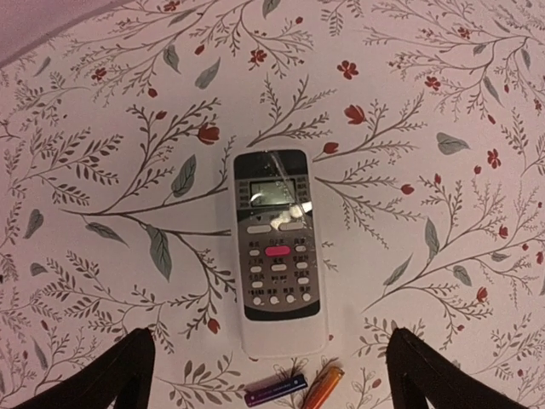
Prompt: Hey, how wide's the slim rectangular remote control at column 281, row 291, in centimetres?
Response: 5.0 centimetres

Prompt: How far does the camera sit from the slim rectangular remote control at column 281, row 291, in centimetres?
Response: 16.5 centimetres

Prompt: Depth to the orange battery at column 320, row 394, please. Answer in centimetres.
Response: 16.1 centimetres

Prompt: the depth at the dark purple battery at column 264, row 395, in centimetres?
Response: 16.2 centimetres

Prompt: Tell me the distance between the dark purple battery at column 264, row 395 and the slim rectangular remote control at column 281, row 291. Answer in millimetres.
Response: 76 millimetres

